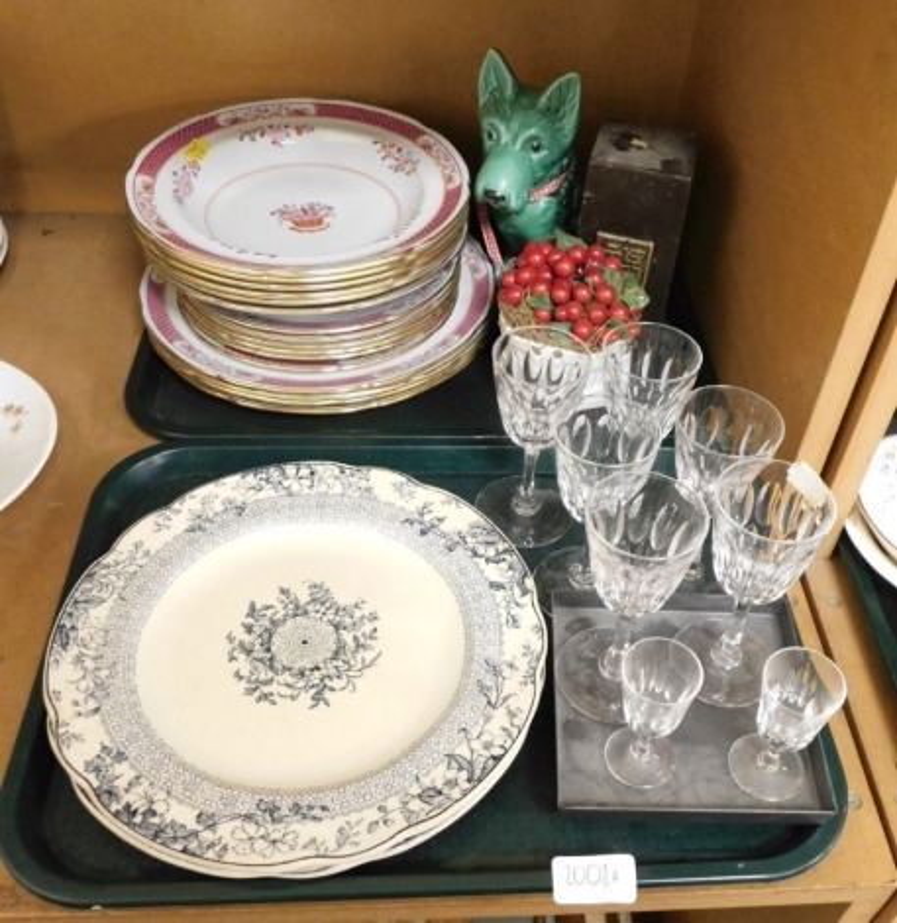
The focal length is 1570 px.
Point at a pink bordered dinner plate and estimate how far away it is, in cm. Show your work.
Location: (295, 185)
Opposite edges: (126, 189), (468, 181)
Size in the image = √((468 − 126)² + (189 − 181)²) = 342 px
Physical size ≈ 23.8 cm
Distance from the camera = focal length × physical size ÷ size in the image = 1570 × 23.8 ÷ 342 = 109.3 cm
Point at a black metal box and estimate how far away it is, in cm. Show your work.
Location: (638, 201)
Opposite edges: (634, 126), (648, 319)
Size in the image = √((648 − 634)² + (319 − 126)²) = 194 px
Physical size ≈ 12.6 cm
Distance from the camera = focal length × physical size ÷ size in the image = 1570 × 12.6 ÷ 194 = 102.0 cm
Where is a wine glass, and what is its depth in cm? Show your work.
Location: (629, 578)
Opposite edges: (583, 713), (664, 476)
Size in the image = √((664 − 583)² + (713 − 476)²) = 250 px
Physical size ≈ 14.5 cm
Distance from the camera = focal length × physical size ÷ size in the image = 1570 × 14.5 ÷ 250 = 91.1 cm
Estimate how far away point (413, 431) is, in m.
1.05
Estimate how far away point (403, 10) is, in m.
1.12
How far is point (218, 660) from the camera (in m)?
0.91
